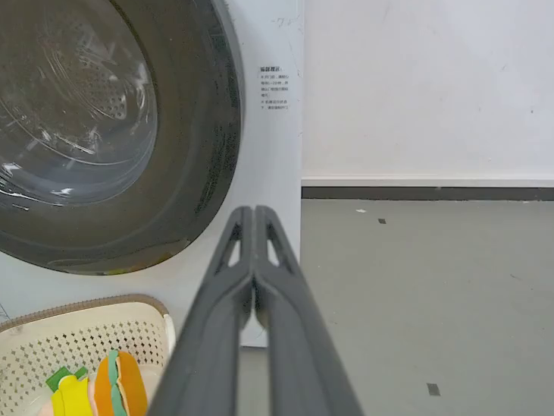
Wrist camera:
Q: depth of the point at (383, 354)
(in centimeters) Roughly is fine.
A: roughly 67 cm
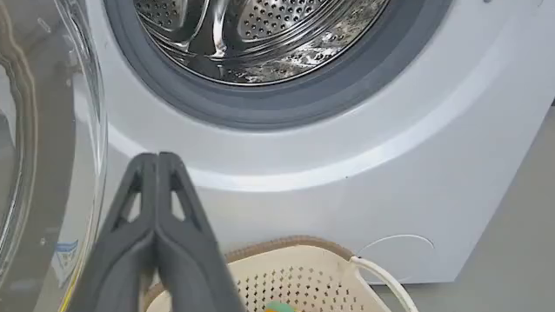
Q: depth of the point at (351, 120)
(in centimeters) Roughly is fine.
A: roughly 52 cm
